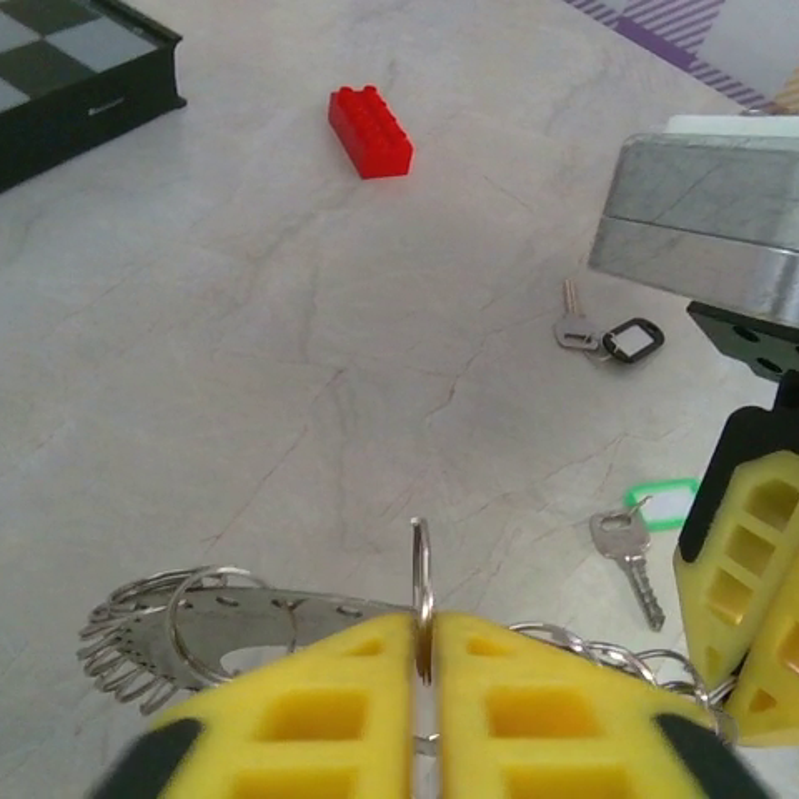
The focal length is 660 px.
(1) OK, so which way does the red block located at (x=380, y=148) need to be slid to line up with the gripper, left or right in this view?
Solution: right
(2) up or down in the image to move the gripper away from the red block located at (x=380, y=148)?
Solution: down
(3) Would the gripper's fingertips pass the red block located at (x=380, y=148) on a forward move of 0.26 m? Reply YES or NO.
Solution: NO
